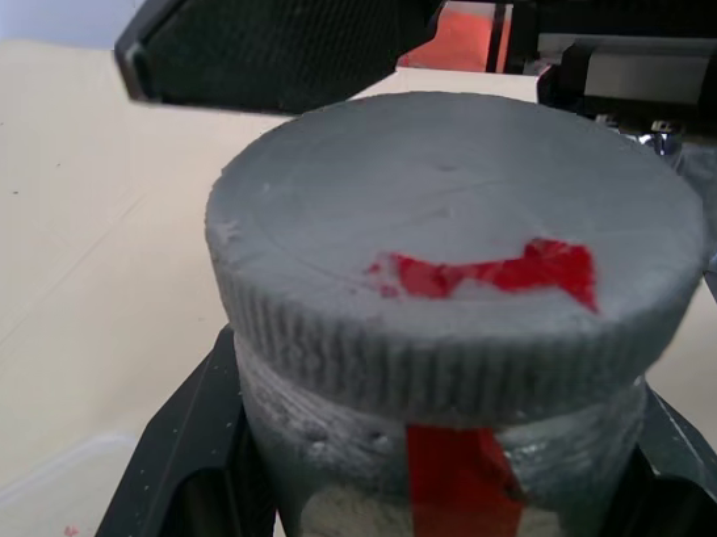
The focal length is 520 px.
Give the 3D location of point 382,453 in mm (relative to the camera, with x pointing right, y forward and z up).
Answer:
(3, 53, -19)

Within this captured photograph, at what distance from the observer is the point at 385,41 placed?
3.17 inches

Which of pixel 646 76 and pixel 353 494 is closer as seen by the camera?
pixel 353 494

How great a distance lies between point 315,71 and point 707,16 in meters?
0.07

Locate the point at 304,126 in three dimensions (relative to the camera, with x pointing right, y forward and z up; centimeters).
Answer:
(-0.7, 7.0, 1.9)

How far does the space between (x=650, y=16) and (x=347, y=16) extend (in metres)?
0.06

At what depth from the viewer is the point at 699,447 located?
0.06 meters

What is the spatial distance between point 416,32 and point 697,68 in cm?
5.2

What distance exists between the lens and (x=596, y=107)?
0.355 feet

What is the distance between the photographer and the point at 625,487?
61 millimetres

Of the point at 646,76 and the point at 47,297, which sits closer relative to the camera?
the point at 646,76

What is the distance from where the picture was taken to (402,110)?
0.07 meters

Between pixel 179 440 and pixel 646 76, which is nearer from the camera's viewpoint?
pixel 179 440

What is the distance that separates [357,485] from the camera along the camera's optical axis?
0.06 m

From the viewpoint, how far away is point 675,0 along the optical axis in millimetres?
89

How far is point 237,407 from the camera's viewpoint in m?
0.07

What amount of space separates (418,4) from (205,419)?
0.07 m
